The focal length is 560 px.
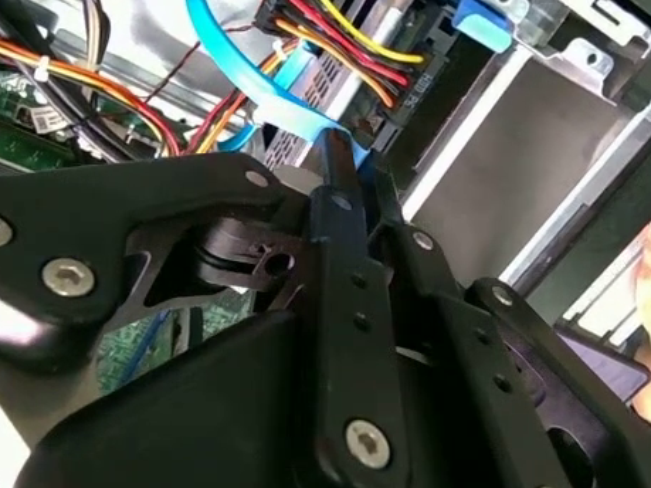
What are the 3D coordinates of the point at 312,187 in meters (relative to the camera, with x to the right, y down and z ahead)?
(-0.003, -0.013, 0.128)

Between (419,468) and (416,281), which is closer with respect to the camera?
(419,468)

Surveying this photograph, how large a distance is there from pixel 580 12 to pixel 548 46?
0.053 feet

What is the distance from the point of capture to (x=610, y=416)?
0.098 metres

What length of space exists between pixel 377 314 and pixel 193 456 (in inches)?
1.44

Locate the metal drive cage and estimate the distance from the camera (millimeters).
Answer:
(536, 139), 235 millimeters

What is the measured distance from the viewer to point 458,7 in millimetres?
154

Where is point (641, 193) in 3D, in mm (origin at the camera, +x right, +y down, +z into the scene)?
(99, -16, 177)

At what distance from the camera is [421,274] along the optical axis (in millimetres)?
114

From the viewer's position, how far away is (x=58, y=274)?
0.226ft

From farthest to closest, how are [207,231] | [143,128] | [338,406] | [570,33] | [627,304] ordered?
1. [627,304]
2. [143,128]
3. [570,33]
4. [207,231]
5. [338,406]

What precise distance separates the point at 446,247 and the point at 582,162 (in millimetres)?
88

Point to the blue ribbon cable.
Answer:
(226, 54)

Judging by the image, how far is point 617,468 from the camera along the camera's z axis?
0.298 feet

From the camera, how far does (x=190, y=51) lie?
29.7 centimetres

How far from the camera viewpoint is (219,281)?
0.109 m

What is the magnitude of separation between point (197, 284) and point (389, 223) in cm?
4.7

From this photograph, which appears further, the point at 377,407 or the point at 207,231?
the point at 207,231

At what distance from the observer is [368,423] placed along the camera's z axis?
69 mm
